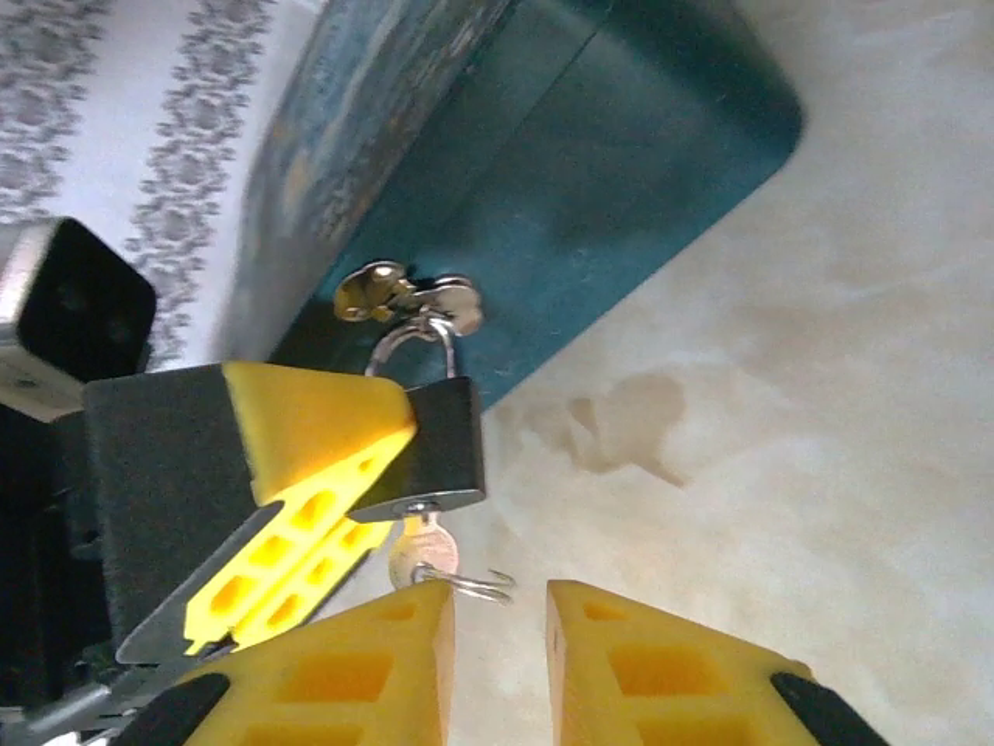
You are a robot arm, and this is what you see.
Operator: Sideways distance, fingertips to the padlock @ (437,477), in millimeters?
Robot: Left by 14 mm
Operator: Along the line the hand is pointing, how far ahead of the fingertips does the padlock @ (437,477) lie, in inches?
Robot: 1.7 in
